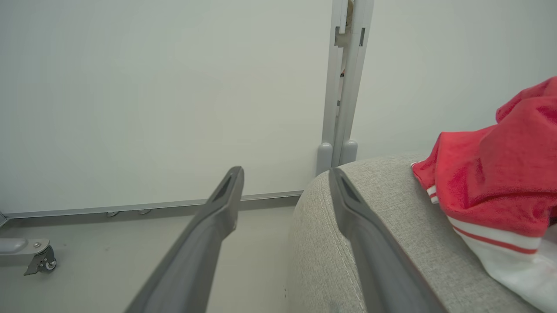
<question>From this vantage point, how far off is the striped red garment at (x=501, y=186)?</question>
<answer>0.132 m</answer>
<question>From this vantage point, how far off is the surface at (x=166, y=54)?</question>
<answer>0.434 m</answer>
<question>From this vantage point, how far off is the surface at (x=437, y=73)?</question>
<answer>0.499 m</answer>
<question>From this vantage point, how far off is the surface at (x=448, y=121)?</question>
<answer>0.565 m</answer>
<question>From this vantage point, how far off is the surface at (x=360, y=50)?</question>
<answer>0.460 m</answer>
